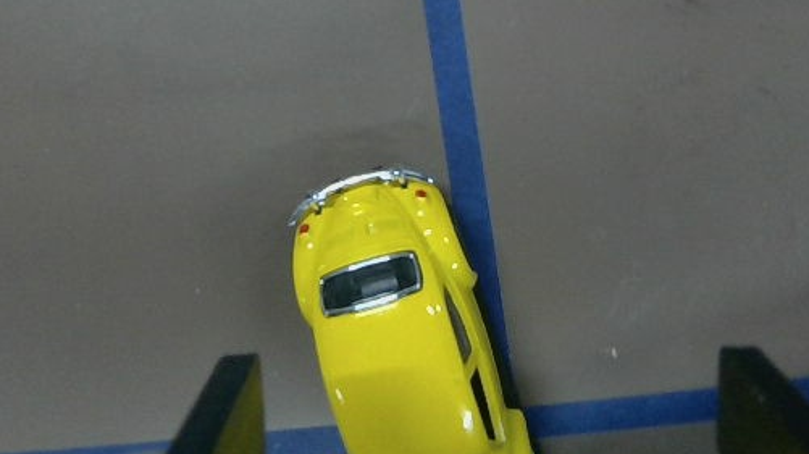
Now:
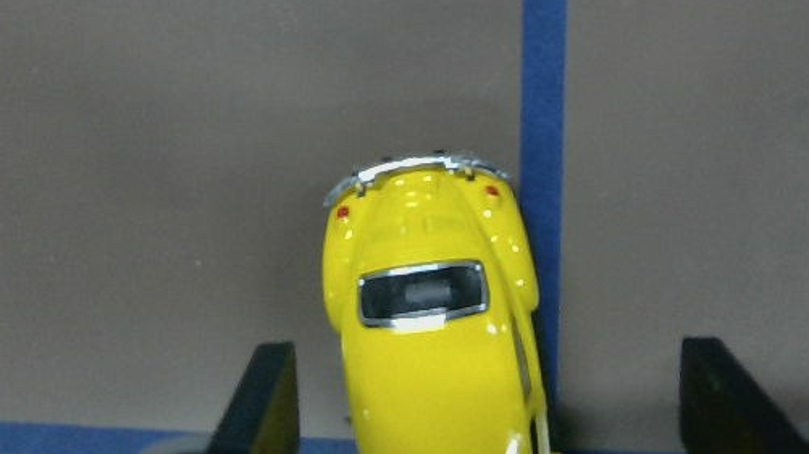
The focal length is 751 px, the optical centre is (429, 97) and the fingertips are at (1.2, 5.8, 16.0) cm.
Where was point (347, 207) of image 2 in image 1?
[308, 224]
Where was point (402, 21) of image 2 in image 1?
[334, 66]
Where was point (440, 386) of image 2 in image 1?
[392, 359]
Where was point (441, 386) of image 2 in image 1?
[394, 359]
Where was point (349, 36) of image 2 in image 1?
[293, 84]
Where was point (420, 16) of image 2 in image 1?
[347, 60]
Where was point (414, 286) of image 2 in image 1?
[365, 279]
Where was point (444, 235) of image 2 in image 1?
[385, 234]
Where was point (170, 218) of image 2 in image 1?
[169, 256]
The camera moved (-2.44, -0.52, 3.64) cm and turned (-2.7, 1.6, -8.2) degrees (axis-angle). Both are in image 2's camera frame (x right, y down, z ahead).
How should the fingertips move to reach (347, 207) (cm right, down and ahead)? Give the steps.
Match in image 1: (308, 224)
Lens distortion: small
Corrected for the turn = (308, 224) rotated by (2.7, -1.6, 8.2) degrees = (273, 169)
Shift in x = 273 - 347 = -74 px
Pixels from centre = 273 - 429 = -156 px
Depth = (focal length * move right - pixels from centre * move ahead) / shift = (751 * (-2.44) - (-156) * 3.64) / (-74) = (-1832.44 - (-567.84)) / (-74) = -1264.6 / (-74) = 17.1 cm
Right of the camera = (x - centre x) * depth / focal length = (347 - 429) * 17.1 / 751 = -1.9 cm
Down from the camera = (y - centre y) * depth / focal length = (207 - 97) * 17.1 / 751 = 2.5 cm
Offset = (right, down, depth) - fingertips = (-1.9, 2.5, 17.1) - (1.2, 5.8, 16.0) = (-3.1, -3.3, 1.1) cm
Between the fingers? no
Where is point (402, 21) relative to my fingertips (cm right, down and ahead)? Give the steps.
Match in image 1: (334, 66)
Lens distortion: small
Corrected for the turn = (334, 66) rotated by (2.7, -1.6, 8.2) degrees = (320, 16)
Shift in x = 320 - 402 = -82 px
Pixels from centre = 320 - 429 = -109 px
Depth = (focal length * move right - pixels from centre * move ahead) / shift = (751 * (-2.44) - (-109) * 3.64) / (-82) = (-1832.44 - (-396.76)) / (-82) = -1435.68 / (-82) = 17.5 cm
Right of the camera = (x - centre x) * depth / focal length = (402 - 429) * 17.5 / 751 = -0.6 cm
Down from the camera = (y - centre y) * depth / focal length = (21 - 97) * 17.5 / 751 = -1.8 cm
Offset = (right, down, depth) - fingertips = (-0.6, -1.8, 17.5) - (1.2, 5.8, 16.0) = (-1.8, -7.6, 1.5) cm
Between the fingers? no
